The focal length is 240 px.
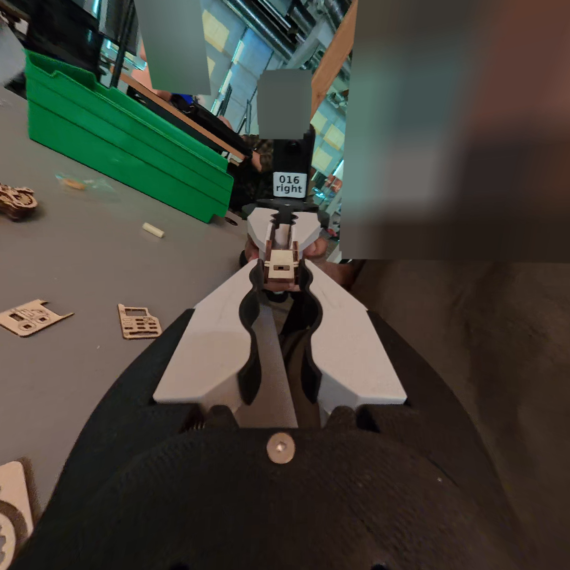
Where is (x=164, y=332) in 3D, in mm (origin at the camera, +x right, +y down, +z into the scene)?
(-42, 17, 83)

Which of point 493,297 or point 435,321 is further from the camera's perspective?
point 435,321

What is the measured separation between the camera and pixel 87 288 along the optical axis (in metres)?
0.199

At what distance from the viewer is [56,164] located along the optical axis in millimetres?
326

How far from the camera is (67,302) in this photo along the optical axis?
0.180 metres

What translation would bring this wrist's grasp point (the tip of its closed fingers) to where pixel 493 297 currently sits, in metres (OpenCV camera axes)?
(0.155, 0.024, 0.025)

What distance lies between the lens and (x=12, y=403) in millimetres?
122

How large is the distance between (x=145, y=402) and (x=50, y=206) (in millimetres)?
307

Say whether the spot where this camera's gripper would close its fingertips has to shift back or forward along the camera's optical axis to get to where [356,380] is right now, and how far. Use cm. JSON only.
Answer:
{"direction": "back", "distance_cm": 8.4}

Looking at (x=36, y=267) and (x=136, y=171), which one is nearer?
(x=36, y=267)

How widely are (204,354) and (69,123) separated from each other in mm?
453

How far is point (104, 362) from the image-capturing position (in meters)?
0.162

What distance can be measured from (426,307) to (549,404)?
0.320ft

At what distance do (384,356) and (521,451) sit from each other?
5.42 inches

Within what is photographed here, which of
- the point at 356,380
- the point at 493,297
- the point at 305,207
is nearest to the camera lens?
the point at 356,380

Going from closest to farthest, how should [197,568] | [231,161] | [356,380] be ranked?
[197,568] → [356,380] → [231,161]

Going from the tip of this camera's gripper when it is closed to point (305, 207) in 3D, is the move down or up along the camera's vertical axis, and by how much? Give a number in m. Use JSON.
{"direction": "up", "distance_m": 0.070}

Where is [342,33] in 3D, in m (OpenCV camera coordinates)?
(0.519, -2.280, 2.170)

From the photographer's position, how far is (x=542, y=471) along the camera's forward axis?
0.126 metres

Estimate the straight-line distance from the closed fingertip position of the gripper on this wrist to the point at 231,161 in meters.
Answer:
1.673

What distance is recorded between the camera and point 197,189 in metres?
0.419

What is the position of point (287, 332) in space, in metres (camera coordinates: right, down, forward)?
(0.006, 0.100, 0.503)

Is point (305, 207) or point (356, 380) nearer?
point (356, 380)

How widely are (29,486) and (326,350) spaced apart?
14.4cm

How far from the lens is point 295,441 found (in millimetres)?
52

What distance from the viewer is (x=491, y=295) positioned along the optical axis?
0.180 m

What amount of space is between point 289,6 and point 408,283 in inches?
212.55
